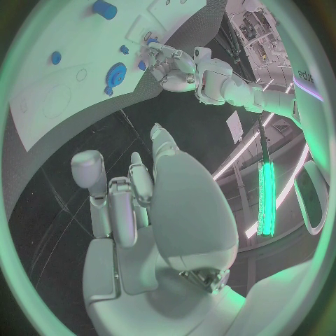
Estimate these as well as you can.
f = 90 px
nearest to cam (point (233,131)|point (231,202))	point (233,131)
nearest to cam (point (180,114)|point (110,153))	point (110,153)
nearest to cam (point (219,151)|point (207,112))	point (207,112)
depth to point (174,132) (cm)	104
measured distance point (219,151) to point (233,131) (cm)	28
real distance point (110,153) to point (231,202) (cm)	320
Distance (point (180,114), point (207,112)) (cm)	31
